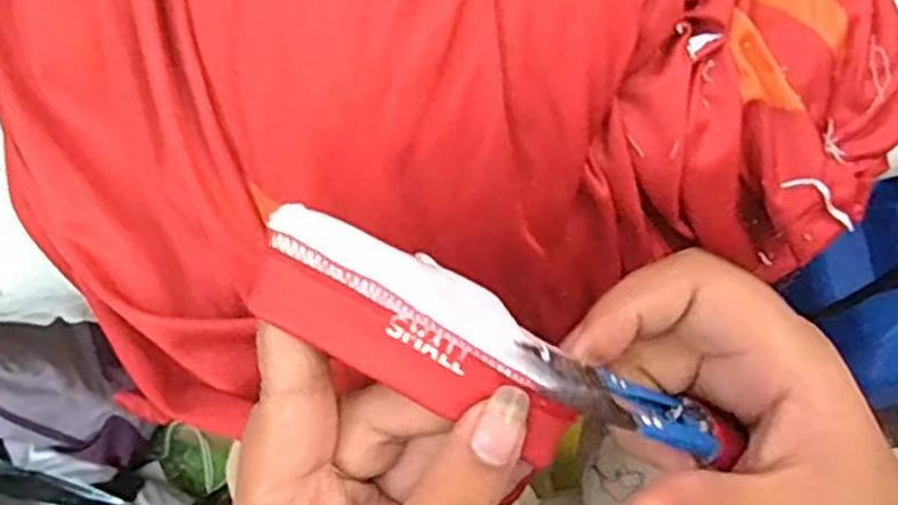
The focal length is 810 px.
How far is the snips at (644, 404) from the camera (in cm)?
22.0
